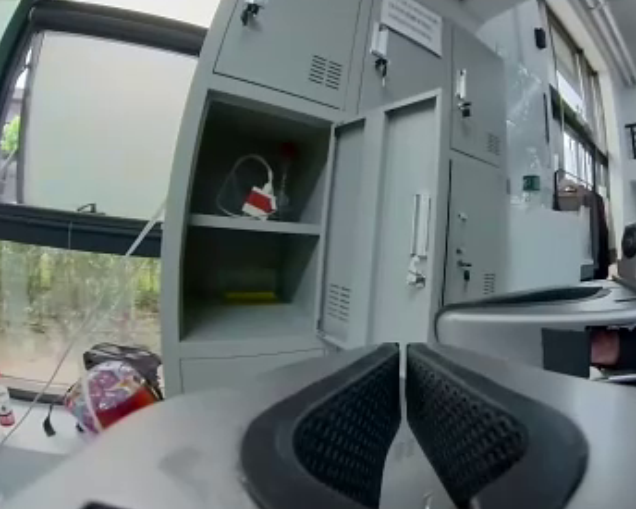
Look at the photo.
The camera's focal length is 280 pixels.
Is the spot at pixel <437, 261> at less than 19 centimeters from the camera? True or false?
False.
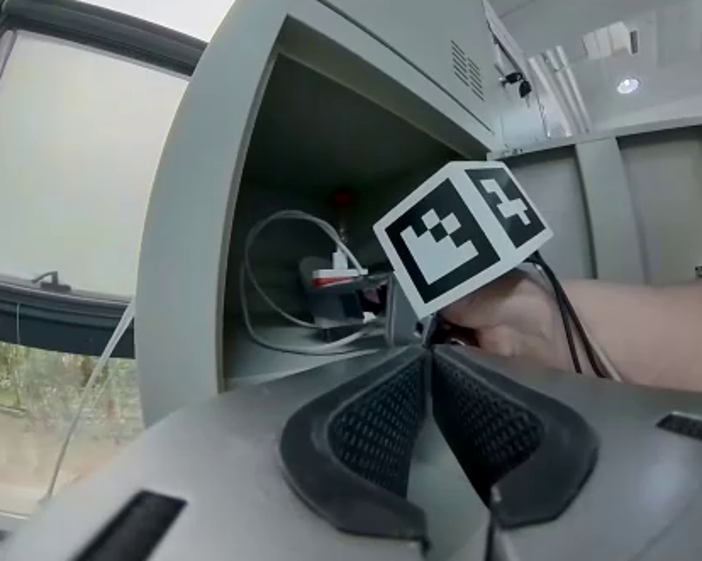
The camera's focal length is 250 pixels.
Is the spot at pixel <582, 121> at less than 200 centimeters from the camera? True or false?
False.
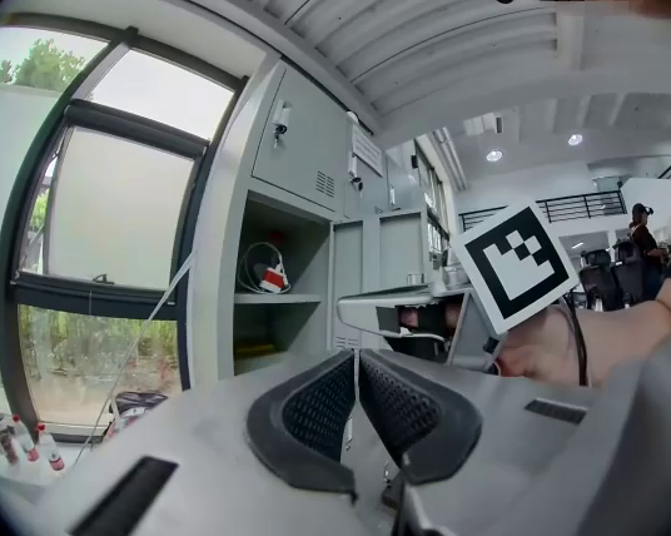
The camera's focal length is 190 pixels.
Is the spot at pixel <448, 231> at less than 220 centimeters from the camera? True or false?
False.
